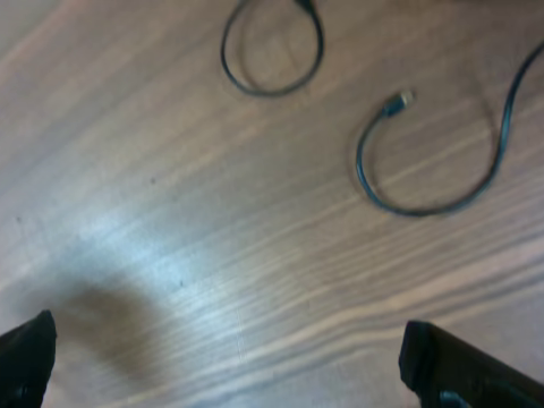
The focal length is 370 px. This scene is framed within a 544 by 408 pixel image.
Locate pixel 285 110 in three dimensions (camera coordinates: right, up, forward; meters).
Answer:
(0.014, 0.110, 0.435)

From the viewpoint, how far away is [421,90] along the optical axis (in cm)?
39.5

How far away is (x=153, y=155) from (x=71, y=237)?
6.97 inches

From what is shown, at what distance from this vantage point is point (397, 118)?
39.8cm

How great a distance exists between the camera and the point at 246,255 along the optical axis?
42.9 cm

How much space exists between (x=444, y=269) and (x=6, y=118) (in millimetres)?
687

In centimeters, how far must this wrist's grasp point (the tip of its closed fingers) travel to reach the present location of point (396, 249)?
32.0

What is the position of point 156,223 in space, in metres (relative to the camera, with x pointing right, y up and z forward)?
(-0.151, -0.026, 0.469)

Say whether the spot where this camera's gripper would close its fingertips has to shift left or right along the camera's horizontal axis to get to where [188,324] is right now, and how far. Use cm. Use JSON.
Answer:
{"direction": "left", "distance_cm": 9.2}

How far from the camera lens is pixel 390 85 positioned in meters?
0.404

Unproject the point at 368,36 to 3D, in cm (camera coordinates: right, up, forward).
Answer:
(10.6, 18.5, 41.7)

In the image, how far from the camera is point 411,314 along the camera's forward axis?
375 mm

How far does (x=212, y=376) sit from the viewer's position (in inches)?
16.75

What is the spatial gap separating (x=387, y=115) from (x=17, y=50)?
24.31 inches

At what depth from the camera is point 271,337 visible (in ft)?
1.348

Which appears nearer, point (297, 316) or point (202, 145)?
point (297, 316)

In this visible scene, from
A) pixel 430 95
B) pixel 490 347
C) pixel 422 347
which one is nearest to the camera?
pixel 422 347

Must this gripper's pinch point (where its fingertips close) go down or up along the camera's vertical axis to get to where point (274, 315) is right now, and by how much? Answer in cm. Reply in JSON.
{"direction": "down", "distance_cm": 9.0}

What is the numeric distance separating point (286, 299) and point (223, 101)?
25.3cm

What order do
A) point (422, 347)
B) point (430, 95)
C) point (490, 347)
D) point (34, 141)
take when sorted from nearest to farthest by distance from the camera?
point (422, 347) → point (490, 347) → point (430, 95) → point (34, 141)

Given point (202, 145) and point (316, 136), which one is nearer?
point (316, 136)

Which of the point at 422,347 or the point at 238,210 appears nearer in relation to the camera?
the point at 422,347

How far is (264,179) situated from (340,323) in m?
0.178

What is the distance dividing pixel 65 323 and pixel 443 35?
592mm

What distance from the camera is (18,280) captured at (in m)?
0.531

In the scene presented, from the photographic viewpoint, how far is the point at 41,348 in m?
0.083

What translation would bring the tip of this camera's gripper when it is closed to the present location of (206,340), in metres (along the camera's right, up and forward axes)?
(-0.068, -0.129, 0.338)
